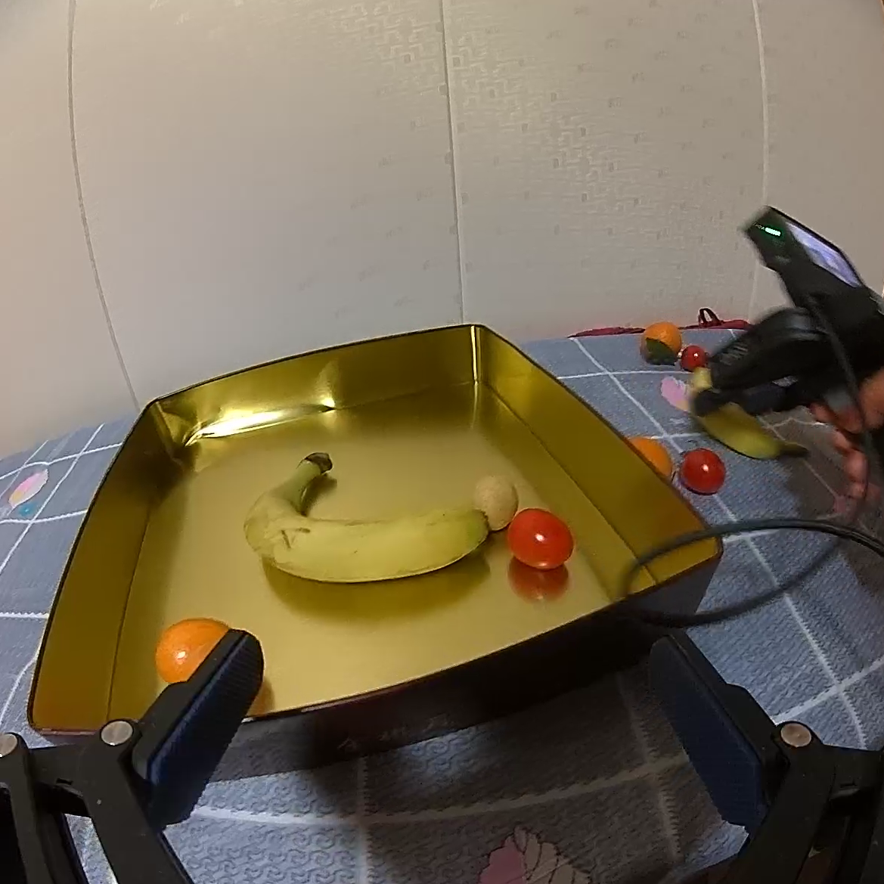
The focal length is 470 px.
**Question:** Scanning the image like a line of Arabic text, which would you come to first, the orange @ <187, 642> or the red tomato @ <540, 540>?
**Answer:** the red tomato

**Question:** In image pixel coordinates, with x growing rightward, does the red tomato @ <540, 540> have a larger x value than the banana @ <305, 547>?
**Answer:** yes

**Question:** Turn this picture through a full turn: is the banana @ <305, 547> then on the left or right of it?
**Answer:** left

